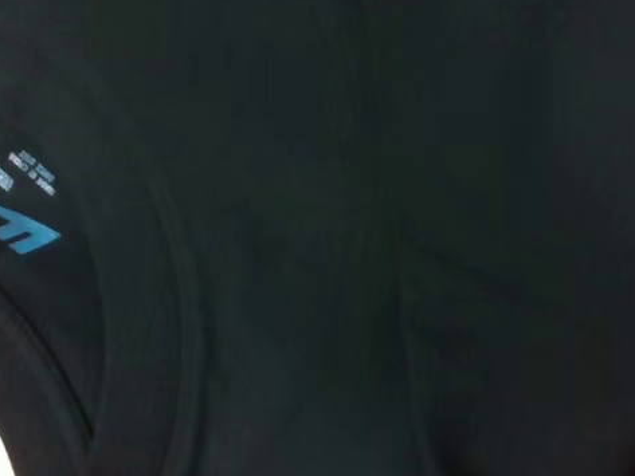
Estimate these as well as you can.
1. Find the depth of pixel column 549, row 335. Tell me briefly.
8.1 in or so.
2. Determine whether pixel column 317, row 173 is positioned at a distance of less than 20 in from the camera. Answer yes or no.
Yes
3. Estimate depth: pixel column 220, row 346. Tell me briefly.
About 9.1 in.
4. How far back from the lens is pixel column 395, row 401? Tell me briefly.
Estimated at 8.6 in.
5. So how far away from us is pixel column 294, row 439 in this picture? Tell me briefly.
Roughly 8.9 in.
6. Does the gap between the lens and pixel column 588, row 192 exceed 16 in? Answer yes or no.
No
